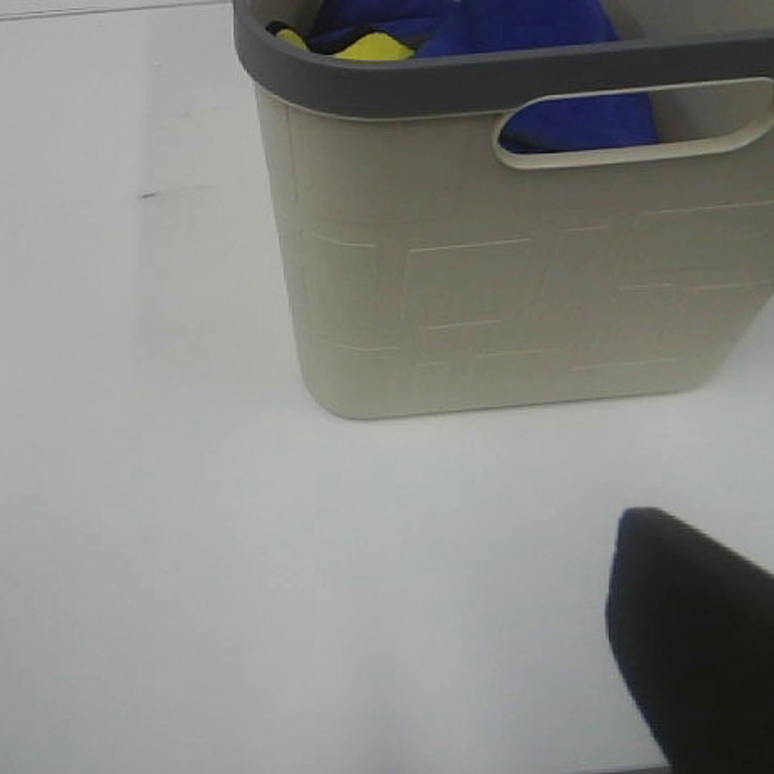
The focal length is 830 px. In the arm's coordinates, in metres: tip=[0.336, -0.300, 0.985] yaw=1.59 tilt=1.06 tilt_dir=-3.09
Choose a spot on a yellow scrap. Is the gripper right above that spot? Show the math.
Yellow scrap: at (381, 44)
Where the gripper would land: below the picture
Error right in the picture ≈ 0.055 m
Error up in the picture ≈ 0.416 m
Picture right, in the arm's axes = (cos(yaw), sin(yaw)) = (cos(1.59), sin(1.59)) = (-0.019, 1.000)
Picture up, in the arm's axes = (-sin(yaw), cos(yaw)) = (-1.000, -0.019)
Move = error right × picture right + error up × picture up = 0.055 × (-0.019, 1.000) + 0.416 × (-1.000, -0.019) = (-0.417, 0.047) m
Goal = tip + move = (0.336, -0.300) + (-0.417, 0.047) = (-0.081, -0.253) m
Distance to move = √((-0.417)² + 0.047²) = 0.420 m
Lined up (within 0.02 m)? 0.420 ≥ 0.02, so no
